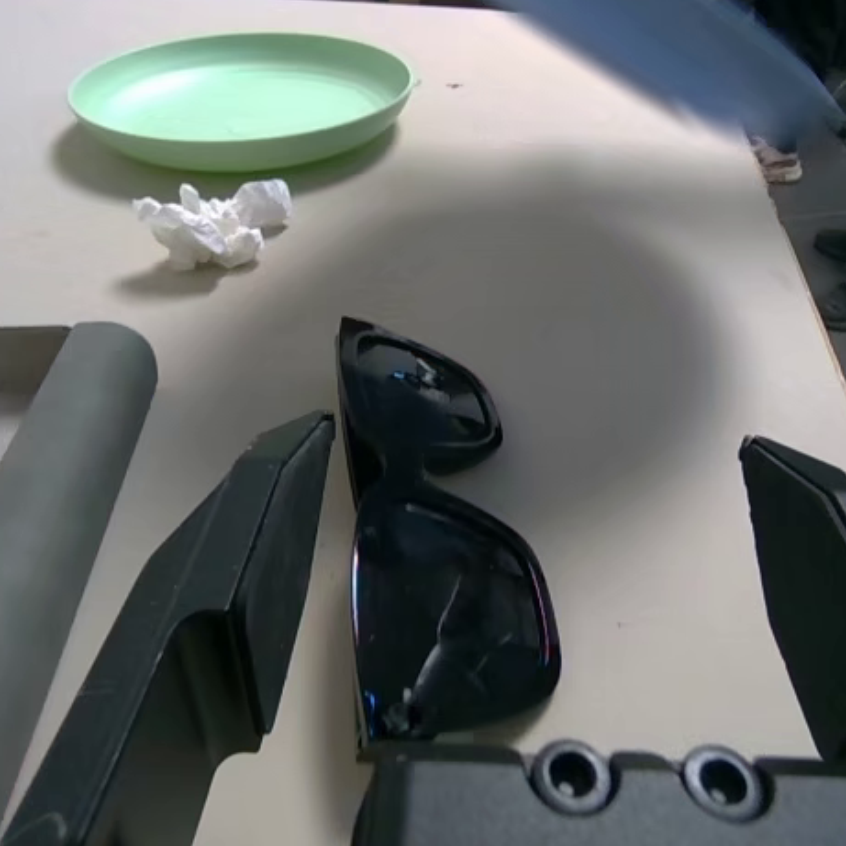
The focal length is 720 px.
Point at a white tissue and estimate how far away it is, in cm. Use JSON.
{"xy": [213, 230], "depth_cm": 30.1}
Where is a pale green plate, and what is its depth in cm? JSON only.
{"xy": [243, 101], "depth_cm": 43.1}
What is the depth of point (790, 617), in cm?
10.4
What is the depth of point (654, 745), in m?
0.162
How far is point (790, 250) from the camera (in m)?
0.336
